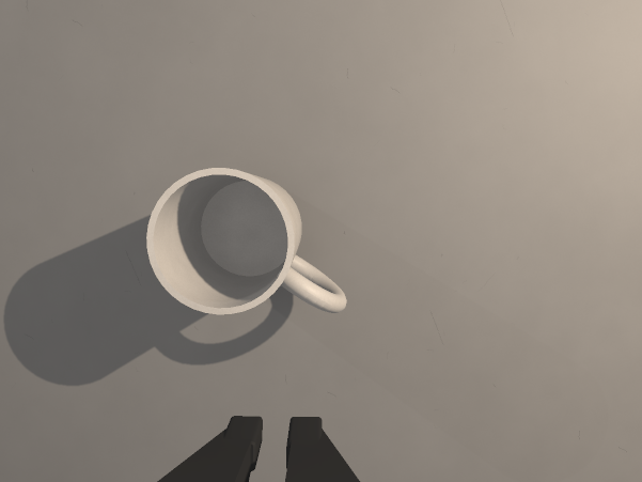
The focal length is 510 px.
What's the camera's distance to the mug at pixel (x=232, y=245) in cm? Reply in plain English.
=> Maybe 32.3 cm.
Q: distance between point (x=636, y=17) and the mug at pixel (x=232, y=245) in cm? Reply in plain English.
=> ~28.9 cm
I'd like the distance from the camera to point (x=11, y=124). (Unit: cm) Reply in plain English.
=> Its depth is about 32.0 cm.
